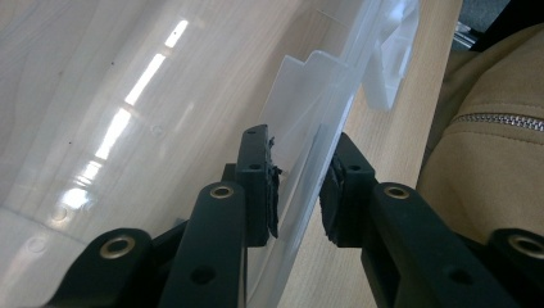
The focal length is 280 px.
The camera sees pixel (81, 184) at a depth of 6.0 inches.
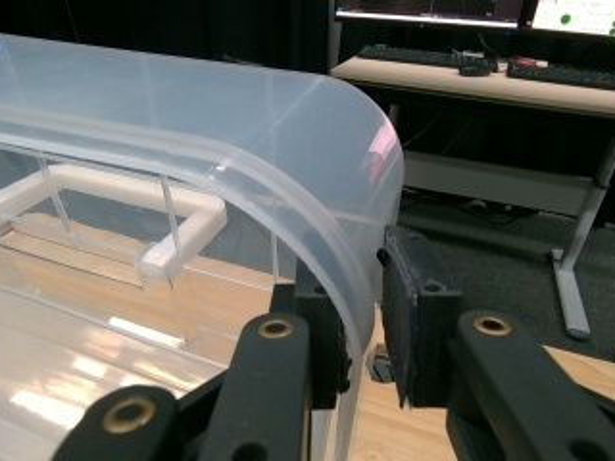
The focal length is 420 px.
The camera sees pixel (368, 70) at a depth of 44.3 inches.
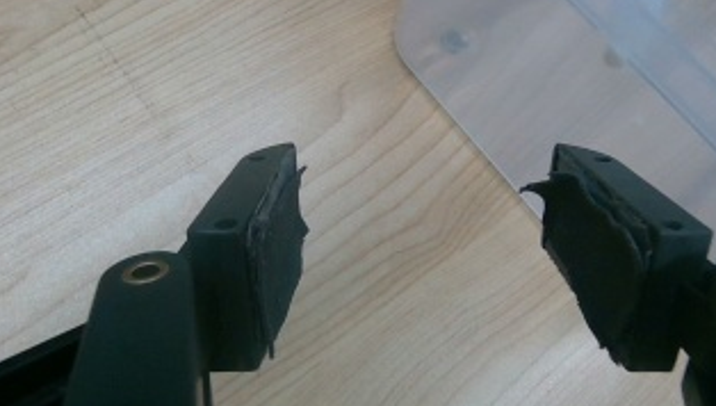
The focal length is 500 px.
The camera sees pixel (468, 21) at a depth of 6.5 inches.
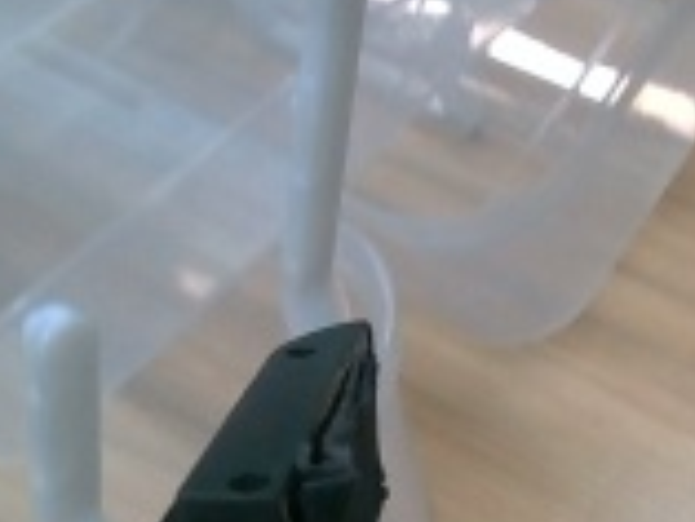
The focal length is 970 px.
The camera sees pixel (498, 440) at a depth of 11.3 inches.
